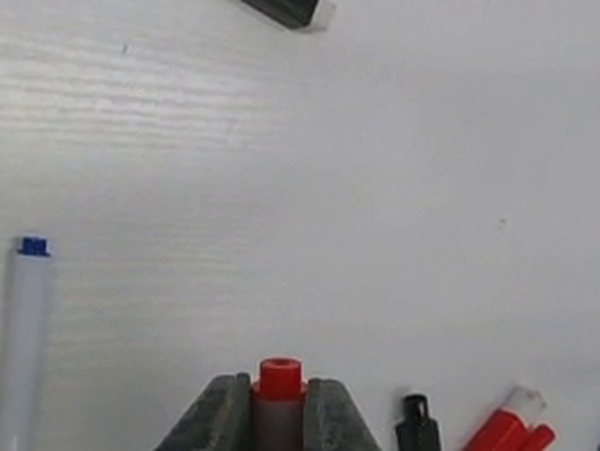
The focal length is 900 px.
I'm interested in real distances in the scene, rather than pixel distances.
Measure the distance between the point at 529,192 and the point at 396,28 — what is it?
91 millimetres

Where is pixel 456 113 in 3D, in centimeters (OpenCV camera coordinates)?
(5.9, -4.2, 34.4)

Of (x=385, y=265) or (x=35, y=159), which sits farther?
(x=385, y=265)

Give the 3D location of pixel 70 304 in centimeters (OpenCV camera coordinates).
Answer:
(-7.0, 2.4, 27.2)

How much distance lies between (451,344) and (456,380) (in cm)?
1.5

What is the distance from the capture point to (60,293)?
27.1 cm

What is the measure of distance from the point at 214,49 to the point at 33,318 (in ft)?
0.332

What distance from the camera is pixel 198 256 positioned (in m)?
0.293

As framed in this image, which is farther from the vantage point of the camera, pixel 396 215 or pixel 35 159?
pixel 396 215

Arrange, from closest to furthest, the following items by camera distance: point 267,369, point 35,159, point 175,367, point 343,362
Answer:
point 267,369 < point 35,159 < point 175,367 < point 343,362

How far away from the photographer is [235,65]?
0.295 meters

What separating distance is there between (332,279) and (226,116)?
0.229 ft

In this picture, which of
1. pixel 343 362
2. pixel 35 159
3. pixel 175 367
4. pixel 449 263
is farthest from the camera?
pixel 449 263

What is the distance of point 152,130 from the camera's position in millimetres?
282

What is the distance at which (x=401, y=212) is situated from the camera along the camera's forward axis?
0.335 m

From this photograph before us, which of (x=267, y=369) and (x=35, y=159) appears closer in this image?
(x=267, y=369)

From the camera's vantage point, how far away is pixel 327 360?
1.057 ft

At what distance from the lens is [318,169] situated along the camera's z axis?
31.4 cm

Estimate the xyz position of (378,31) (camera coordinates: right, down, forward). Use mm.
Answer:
(28, -68, 323)

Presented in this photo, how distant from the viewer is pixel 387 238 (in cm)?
33.2

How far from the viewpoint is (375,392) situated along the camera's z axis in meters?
0.334

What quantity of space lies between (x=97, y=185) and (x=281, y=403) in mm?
151

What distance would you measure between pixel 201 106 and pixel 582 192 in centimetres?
18.0
